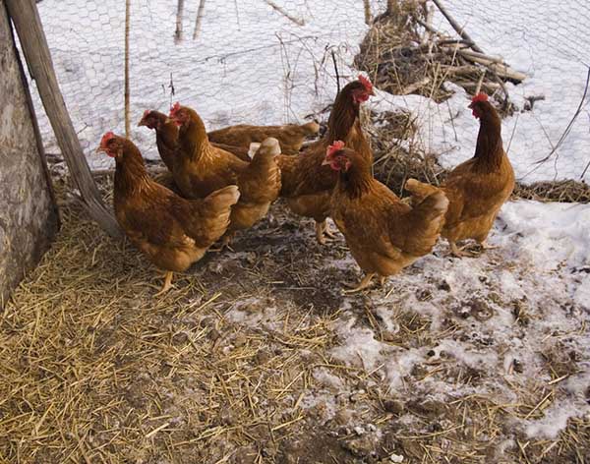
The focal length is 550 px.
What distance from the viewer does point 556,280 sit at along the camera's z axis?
3084 millimetres

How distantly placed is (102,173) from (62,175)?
0.29 meters

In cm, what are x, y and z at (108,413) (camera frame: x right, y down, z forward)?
(-81, 79, 242)

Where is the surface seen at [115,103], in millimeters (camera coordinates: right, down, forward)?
(-1488, -1064, 4598)

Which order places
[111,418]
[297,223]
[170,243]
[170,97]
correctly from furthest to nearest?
[170,97], [297,223], [170,243], [111,418]

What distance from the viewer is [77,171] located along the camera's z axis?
315cm

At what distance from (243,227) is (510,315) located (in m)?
1.54

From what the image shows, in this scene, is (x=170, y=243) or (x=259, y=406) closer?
(x=259, y=406)

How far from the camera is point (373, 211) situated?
9.20 ft

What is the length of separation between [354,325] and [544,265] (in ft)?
3.92

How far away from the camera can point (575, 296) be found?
9.77 ft

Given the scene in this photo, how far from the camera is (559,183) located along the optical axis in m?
3.75

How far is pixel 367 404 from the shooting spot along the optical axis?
2.45 meters

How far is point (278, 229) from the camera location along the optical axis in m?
3.63

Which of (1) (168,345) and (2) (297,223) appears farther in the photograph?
(2) (297,223)

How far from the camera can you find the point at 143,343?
2.77 meters

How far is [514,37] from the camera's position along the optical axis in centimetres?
528

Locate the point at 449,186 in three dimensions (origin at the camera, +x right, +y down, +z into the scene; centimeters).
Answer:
(84, -25, 299)

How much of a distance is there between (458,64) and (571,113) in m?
1.03

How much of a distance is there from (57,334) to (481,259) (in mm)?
2384

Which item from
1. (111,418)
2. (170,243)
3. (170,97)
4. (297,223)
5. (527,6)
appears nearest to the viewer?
(111,418)

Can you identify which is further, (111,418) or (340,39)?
(340,39)

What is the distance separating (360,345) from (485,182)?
110cm
